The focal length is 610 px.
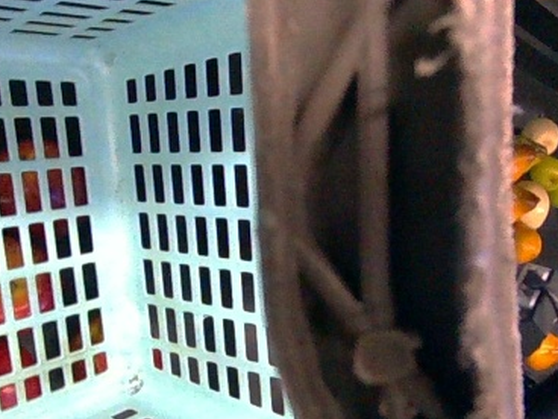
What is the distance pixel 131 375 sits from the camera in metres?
0.367

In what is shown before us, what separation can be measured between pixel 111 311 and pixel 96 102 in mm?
120

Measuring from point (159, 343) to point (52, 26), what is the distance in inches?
7.13

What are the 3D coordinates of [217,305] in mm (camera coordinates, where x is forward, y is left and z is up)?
(319, 32, -51)

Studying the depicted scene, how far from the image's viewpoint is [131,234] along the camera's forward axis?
359 mm

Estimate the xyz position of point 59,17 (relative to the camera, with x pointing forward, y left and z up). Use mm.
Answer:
(285, 98, 85)

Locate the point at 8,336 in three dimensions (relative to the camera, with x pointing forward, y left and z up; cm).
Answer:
(32.2, 14.2, -6.7)

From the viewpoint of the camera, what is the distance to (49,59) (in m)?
0.324

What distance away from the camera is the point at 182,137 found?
0.313 metres

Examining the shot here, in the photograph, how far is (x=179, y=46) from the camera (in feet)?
0.973

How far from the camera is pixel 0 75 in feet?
1.017

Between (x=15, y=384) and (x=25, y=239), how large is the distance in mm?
78

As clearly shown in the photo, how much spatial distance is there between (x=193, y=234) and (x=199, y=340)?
2.42 inches

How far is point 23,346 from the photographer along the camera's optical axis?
327 millimetres

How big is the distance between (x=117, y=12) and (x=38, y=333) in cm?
17.3

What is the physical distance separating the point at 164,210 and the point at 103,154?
0.163ft

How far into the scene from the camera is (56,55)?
1.068ft

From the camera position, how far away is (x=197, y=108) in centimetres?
29.4
